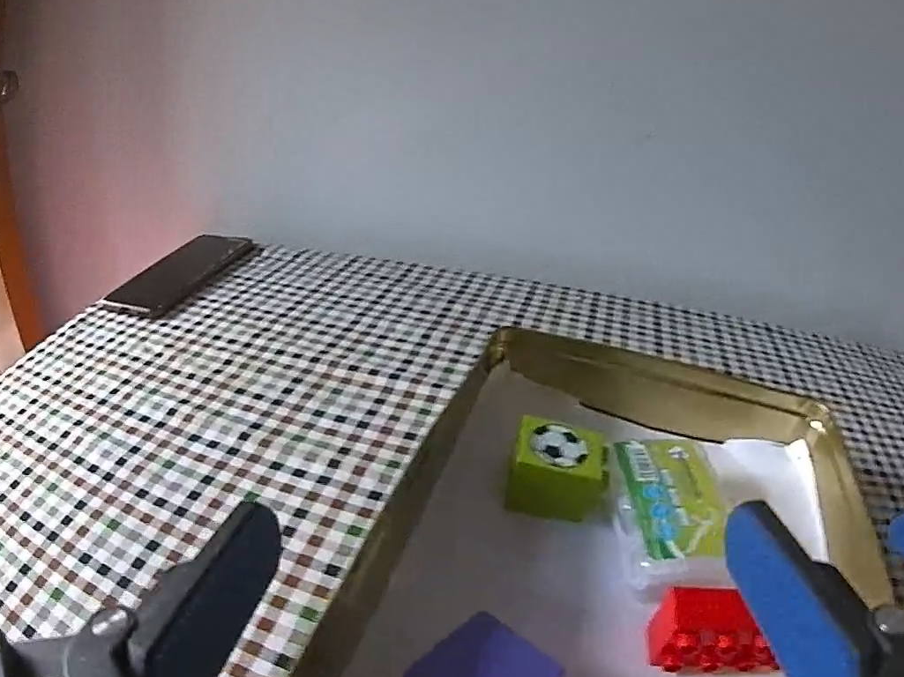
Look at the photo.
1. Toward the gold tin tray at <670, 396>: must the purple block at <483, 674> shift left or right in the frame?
right
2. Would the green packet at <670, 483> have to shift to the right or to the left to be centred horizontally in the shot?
left
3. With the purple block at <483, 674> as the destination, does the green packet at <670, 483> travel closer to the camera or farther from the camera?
closer
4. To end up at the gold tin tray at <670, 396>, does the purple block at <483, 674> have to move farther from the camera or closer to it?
farther
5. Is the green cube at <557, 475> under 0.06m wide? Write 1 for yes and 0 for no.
1
